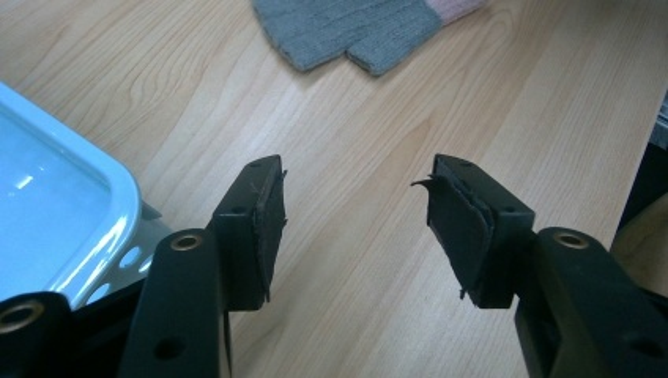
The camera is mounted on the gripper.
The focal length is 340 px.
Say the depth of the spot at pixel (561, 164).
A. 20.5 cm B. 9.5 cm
A.
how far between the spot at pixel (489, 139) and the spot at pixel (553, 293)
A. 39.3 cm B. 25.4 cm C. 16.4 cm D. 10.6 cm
C.
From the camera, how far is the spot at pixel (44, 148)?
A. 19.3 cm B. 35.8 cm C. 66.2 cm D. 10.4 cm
A.
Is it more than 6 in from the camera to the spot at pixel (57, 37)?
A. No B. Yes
B.
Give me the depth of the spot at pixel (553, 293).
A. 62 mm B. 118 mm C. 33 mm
A.
